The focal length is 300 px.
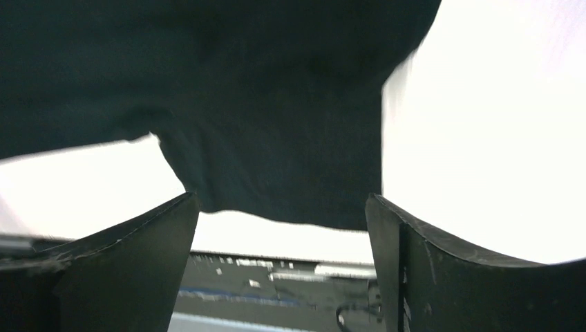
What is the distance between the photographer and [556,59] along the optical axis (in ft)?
0.524

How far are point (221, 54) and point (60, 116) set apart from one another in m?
0.177

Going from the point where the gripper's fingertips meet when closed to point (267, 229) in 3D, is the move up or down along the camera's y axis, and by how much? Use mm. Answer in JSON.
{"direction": "down", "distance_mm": 44}

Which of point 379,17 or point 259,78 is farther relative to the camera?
point 259,78

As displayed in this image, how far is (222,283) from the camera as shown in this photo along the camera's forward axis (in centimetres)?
34.9

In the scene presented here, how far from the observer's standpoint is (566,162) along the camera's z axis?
18.7cm

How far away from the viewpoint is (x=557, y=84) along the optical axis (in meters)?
0.166

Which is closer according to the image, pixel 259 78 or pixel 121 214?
pixel 259 78

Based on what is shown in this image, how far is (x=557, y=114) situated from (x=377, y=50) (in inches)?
4.45

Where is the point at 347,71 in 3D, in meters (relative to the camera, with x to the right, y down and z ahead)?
(0.036, -0.059, 0.187)

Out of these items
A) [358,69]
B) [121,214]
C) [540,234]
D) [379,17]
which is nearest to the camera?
[379,17]

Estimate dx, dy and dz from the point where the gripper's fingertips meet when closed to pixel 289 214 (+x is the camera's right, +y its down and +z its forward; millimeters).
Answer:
(5, 26, 116)

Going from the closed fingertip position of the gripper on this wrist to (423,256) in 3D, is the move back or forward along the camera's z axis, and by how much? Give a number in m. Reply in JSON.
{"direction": "back", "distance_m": 0.069}

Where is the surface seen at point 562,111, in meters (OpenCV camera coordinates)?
(0.160, -0.031, 0.172)

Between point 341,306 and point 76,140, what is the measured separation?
315mm

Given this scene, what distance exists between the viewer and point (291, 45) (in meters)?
0.187

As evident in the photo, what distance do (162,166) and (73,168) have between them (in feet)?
0.358

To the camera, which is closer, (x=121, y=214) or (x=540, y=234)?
(x=540, y=234)

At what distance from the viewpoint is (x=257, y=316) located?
0.371 m

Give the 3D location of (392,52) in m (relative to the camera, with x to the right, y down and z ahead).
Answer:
(0.061, -0.066, 0.175)

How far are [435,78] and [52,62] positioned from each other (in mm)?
288

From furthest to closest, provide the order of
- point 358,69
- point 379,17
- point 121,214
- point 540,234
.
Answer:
1. point 121,214
2. point 540,234
3. point 358,69
4. point 379,17

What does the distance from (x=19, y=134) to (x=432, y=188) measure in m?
0.384

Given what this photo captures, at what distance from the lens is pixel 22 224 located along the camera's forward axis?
384 mm

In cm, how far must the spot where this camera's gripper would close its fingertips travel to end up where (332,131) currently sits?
8.4

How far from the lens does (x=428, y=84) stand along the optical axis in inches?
7.13

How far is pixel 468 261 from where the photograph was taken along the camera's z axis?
0.063 meters
